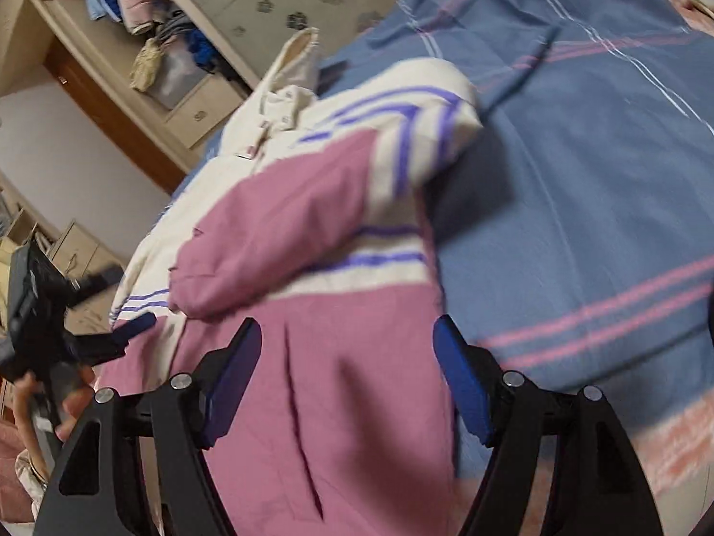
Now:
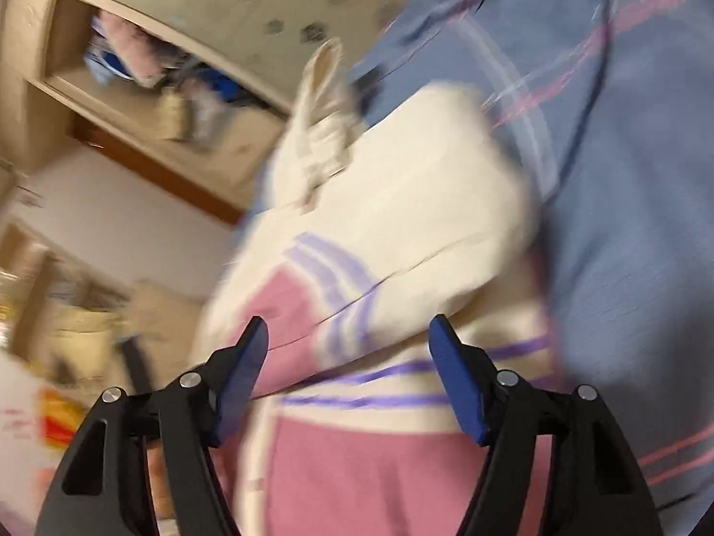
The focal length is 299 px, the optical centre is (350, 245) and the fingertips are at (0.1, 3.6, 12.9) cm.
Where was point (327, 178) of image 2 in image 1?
[276, 133]
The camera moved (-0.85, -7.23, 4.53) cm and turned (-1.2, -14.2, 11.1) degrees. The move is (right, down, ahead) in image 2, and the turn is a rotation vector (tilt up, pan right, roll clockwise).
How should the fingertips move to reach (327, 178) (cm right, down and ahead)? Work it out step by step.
Same point in image 1: (276, 133)
Lens distortion: too large to triangulate
Depth ≈ 36.4 cm
Right of the camera = (x - centre x) × depth / focal length = (327 - 350) × 36.4 / 299 = -2.8 cm
Down from the camera = (y - centre y) × depth / focal length = (178 - 245) × 36.4 / 299 = -8.2 cm
From the fingertips = (right, down, depth) - fingertips = (-2.8, -8.2, 36.4) - (0.1, 3.6, 12.9) = (-2.9, -11.8, 23.5) cm
Would closing now pinch that exact spot? no
